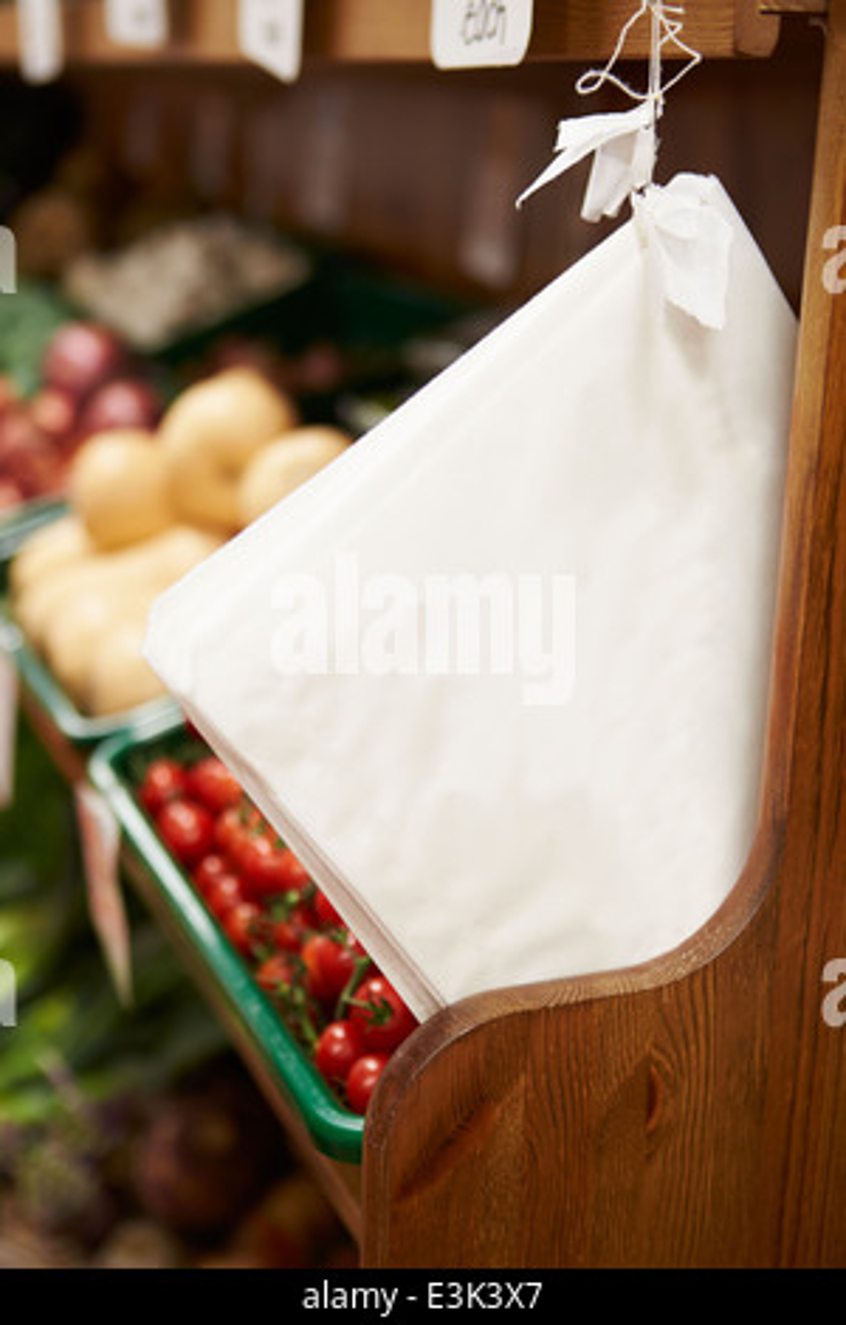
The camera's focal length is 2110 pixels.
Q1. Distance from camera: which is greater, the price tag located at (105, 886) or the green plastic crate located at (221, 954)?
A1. The price tag

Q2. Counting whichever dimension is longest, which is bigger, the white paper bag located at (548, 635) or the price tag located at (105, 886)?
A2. The white paper bag

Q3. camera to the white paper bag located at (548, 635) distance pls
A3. 73.9 centimeters

